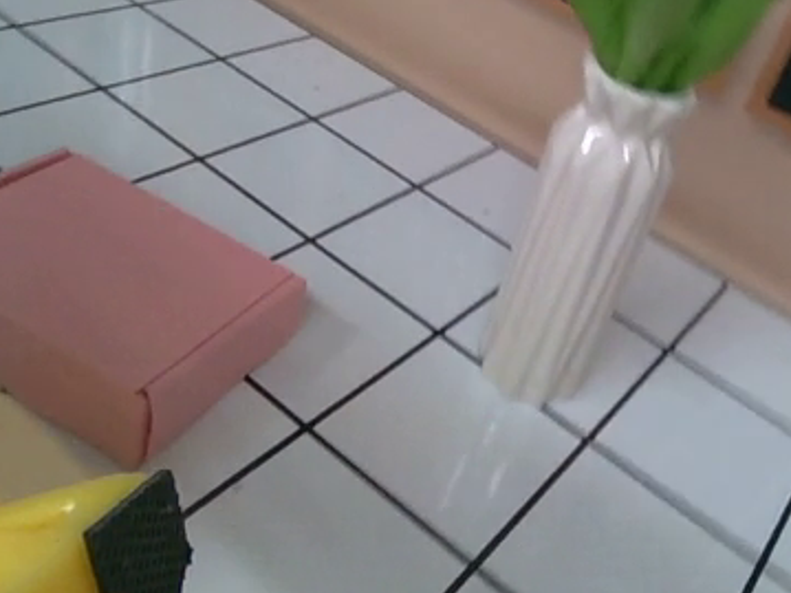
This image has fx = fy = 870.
**On which side should I place a label so it sits over the closed pink box at (78, 289), right or left?**
Left

**Swinging the camera right or left: which one points it more at the vase?**
Right

